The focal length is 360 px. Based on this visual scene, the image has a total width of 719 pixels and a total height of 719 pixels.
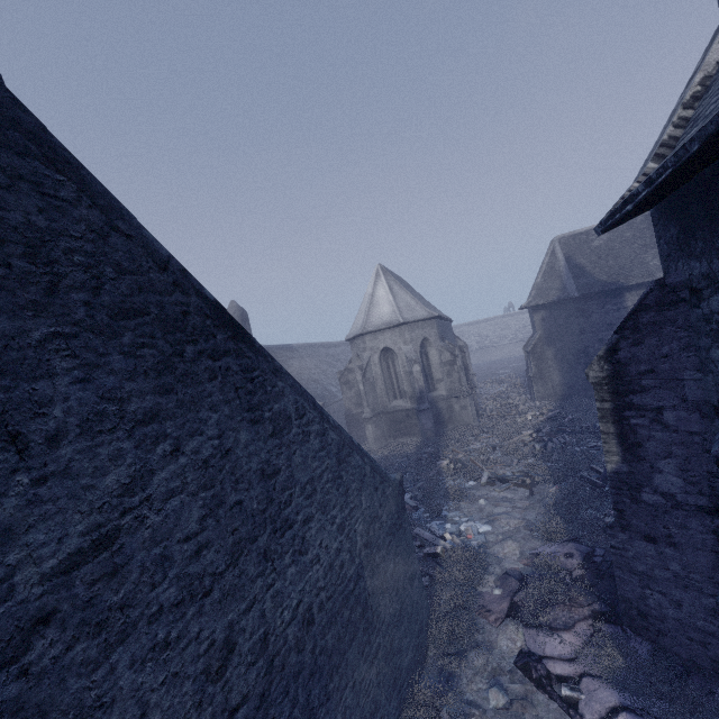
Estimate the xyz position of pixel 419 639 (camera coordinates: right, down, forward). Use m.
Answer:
(1.15, 5.35, 6.87)

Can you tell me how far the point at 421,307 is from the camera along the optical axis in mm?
23953

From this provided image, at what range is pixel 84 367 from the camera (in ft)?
8.54

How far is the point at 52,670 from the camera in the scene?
2.13 m

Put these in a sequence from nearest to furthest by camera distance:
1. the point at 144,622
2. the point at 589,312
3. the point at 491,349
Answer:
the point at 144,622 < the point at 589,312 < the point at 491,349

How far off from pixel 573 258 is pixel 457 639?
25.3 meters

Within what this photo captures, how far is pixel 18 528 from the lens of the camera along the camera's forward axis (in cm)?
212

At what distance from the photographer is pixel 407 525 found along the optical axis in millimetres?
7598

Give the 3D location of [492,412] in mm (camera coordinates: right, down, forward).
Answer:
(9142, 3665, 24688)

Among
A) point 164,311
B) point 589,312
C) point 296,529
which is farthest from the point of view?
point 589,312

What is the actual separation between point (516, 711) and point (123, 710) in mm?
6084

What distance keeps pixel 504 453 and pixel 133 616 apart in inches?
665

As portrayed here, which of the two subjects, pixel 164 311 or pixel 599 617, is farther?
pixel 599 617

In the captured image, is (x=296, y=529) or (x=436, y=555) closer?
(x=296, y=529)

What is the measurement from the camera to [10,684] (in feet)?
6.45

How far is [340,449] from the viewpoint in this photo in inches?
224

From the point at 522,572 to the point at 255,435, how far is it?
829 centimetres

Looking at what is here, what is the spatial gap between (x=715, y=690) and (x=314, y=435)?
693 centimetres

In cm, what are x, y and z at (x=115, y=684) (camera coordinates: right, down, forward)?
(-163, 217, 239)

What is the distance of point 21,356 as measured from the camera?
2289mm

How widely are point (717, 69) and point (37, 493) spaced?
26.9 ft

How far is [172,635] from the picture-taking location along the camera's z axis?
9.16 ft

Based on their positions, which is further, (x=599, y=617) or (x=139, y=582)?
(x=599, y=617)
